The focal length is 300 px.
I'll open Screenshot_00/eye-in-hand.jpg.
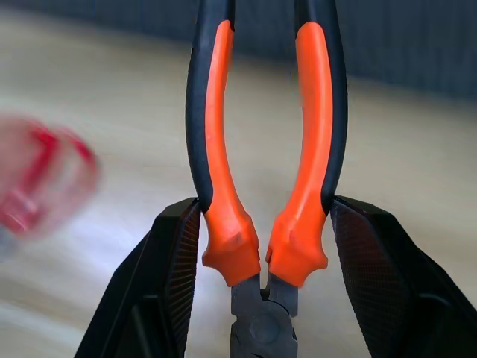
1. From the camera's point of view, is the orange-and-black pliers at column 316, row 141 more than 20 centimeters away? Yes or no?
No.
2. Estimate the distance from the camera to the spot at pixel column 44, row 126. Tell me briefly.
I'd estimate 25.9 centimeters.
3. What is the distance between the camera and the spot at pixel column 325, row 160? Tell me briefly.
8.7 centimeters, roughly.
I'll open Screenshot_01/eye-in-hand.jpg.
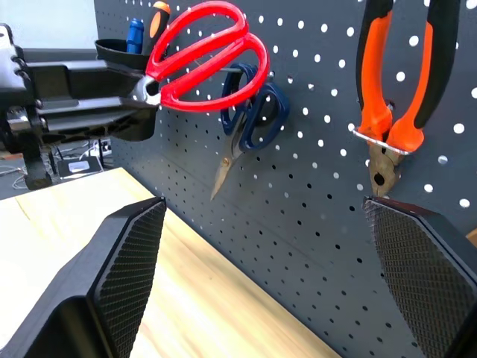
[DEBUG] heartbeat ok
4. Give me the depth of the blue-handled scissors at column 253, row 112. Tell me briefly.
Roughly 27.0 centimeters.
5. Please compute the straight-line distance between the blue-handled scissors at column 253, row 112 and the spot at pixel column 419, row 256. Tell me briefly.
Roughly 21.4 centimeters.
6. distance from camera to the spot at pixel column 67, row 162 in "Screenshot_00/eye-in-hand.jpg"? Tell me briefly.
It's about 24.3 centimeters away.
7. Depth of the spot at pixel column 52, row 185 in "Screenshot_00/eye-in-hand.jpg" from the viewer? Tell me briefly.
Maybe 23.6 centimeters.
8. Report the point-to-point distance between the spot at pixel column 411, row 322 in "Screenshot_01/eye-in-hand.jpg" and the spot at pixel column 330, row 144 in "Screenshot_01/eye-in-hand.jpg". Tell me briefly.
18.9 centimeters or so.
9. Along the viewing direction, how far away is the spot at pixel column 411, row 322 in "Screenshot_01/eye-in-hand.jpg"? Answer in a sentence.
The camera is 7.9 centimeters from the spot at pixel column 411, row 322 in "Screenshot_01/eye-in-hand.jpg".
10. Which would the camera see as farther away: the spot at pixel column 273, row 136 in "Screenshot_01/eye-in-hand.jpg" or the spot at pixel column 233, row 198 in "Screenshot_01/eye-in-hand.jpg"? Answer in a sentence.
I'd go with the spot at pixel column 233, row 198 in "Screenshot_01/eye-in-hand.jpg".
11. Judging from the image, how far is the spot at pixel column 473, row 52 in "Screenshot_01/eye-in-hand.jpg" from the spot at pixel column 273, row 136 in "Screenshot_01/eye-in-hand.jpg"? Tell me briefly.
I get 15.6 centimeters.
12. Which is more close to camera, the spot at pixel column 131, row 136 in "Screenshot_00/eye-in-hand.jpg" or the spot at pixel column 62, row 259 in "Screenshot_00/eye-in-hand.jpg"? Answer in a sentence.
The nearer one is the spot at pixel column 62, row 259 in "Screenshot_00/eye-in-hand.jpg".
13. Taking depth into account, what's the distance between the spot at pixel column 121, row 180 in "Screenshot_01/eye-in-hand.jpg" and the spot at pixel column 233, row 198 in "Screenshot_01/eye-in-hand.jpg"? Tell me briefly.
That's roughly 33.0 centimeters.
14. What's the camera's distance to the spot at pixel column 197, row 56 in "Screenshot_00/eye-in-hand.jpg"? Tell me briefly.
Somewhere near 8.8 centimeters.
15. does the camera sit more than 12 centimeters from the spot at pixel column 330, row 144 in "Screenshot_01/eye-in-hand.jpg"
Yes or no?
Yes.
